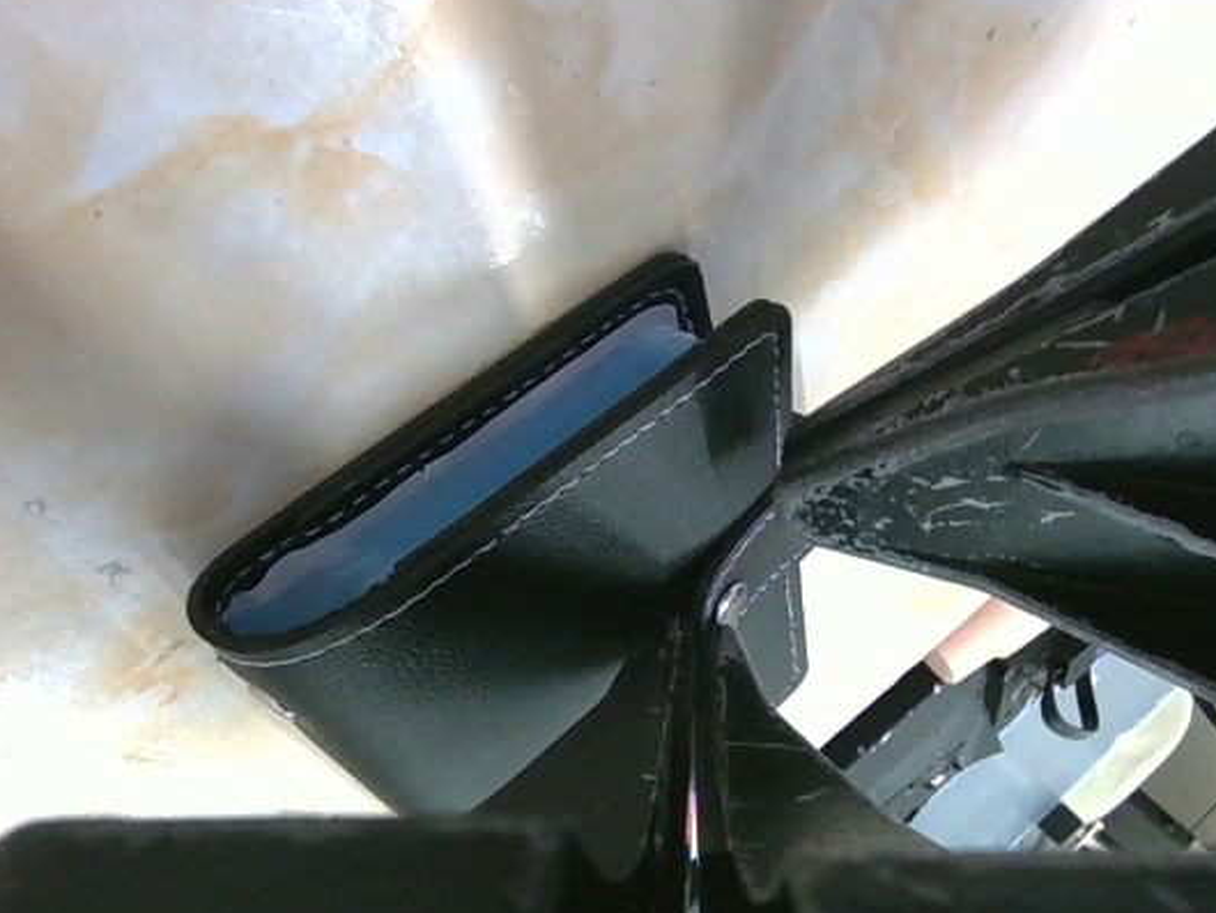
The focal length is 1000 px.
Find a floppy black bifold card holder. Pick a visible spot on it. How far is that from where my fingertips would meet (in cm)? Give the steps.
Where the fingertips would meet: pixel (690, 649), depth ≈ 14.9 cm
Floppy black bifold card holder: pixel (433, 610), depth ≈ 11.2 cm
Forward = object depth − fingertip depth = 11.2 − 14.9 = -3.7 cm
Right of the fingertips ≈ -2.9 cm
Down from the fingertips ≈ -0.9 cm
Total distance = √(forward² + right² + down²) = √((-3.7)² + (-2.9)² + (-0.9)²) = 4.8 cm
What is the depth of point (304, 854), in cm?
3.3
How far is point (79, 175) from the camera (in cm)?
7.7
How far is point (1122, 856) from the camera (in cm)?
3.3
